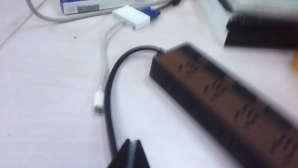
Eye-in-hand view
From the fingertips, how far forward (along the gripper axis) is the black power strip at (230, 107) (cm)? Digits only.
12.5
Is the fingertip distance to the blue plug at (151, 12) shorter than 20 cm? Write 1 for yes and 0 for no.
0
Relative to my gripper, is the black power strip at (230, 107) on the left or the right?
right
